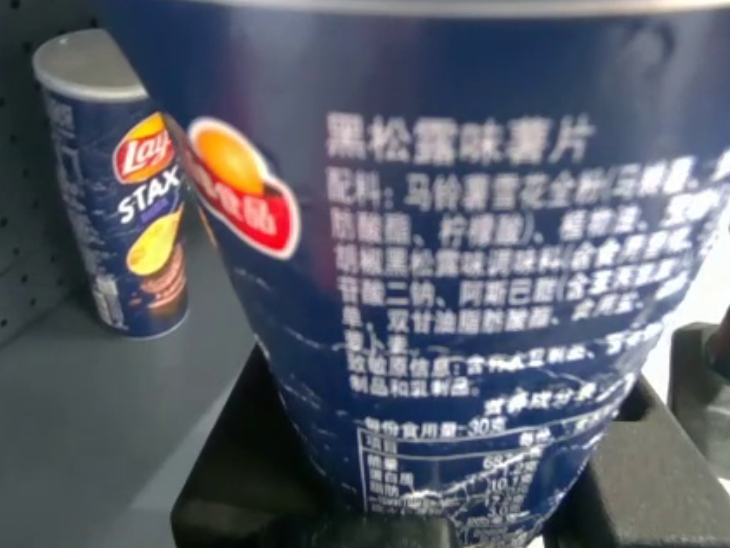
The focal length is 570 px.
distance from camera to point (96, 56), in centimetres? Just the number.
31.6
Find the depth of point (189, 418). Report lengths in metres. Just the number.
0.394
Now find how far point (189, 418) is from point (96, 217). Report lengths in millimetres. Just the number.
146
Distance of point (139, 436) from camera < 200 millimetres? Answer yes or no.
no
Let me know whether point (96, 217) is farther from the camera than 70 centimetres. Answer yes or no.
no
